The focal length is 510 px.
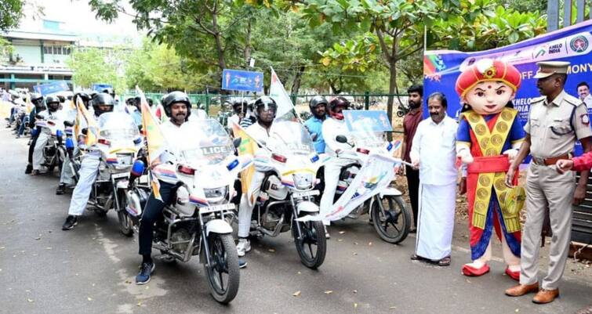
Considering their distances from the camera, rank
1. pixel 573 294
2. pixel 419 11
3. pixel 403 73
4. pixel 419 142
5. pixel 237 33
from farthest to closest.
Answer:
pixel 403 73
pixel 237 33
pixel 419 11
pixel 419 142
pixel 573 294

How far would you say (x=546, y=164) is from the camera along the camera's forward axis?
4.11m

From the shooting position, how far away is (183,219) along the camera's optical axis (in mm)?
4527

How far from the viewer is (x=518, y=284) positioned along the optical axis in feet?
15.2

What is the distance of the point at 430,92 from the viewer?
22.7ft

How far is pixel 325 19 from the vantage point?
21.5ft

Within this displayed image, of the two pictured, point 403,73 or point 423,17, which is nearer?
point 423,17

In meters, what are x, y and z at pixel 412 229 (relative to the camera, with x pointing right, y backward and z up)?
(1.50, -6.58, -0.93)

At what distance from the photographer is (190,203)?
4367mm

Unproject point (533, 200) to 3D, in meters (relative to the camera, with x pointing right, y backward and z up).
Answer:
(2.01, -4.30, -0.37)

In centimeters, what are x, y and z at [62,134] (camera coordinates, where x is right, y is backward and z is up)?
(-432, -940, 42)

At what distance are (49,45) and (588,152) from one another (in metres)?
75.9

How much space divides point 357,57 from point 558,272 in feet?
18.8

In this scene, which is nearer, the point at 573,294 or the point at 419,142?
the point at 573,294

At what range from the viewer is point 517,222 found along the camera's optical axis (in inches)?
184

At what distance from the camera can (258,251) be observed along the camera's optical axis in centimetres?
570

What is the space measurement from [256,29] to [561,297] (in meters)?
19.2

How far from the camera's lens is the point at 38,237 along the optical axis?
626cm

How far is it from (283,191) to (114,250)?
2100mm

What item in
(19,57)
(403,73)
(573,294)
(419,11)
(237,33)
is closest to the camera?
(573,294)

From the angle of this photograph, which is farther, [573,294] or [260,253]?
[260,253]

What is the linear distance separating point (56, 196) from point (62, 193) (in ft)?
0.75

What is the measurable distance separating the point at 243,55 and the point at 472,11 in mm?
9948
